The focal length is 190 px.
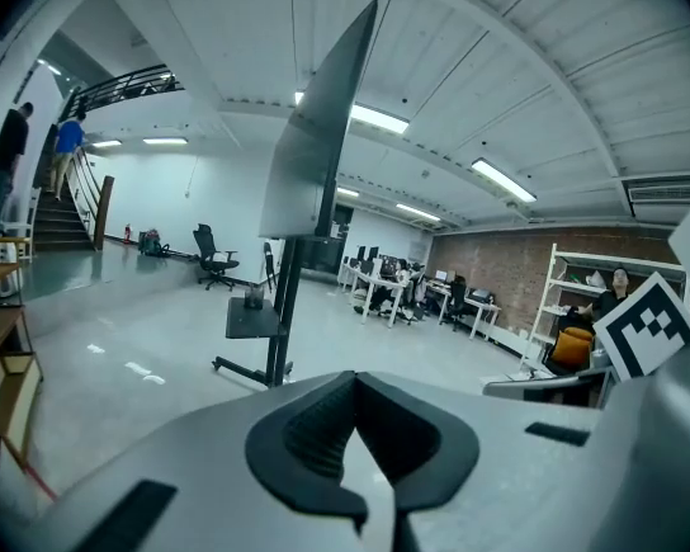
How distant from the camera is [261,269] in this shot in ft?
12.066

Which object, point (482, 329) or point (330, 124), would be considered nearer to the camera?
point (330, 124)

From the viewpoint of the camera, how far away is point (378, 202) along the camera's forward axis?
479.1 centimetres

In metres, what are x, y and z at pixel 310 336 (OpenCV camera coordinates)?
(-0.409, 0.707, 2.151)

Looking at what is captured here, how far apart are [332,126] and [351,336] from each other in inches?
93.94

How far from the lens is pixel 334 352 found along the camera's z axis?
1.930 meters

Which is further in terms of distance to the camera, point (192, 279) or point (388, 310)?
point (388, 310)

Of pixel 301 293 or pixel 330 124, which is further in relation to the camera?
pixel 301 293

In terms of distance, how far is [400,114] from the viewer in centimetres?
192.9

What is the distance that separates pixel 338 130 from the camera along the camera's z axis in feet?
0.940

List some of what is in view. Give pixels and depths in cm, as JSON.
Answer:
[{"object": "stand", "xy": [287, 296], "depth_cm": 87.4}]

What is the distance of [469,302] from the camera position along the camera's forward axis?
3.573m

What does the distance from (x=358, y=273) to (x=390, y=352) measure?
1927 mm

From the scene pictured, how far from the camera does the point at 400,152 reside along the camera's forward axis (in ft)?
8.202

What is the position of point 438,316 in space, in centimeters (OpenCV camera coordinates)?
(261.2, 113.7, 494.8)

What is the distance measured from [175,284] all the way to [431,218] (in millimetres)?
5815

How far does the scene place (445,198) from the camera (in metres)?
4.022

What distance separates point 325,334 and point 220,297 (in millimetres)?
1725
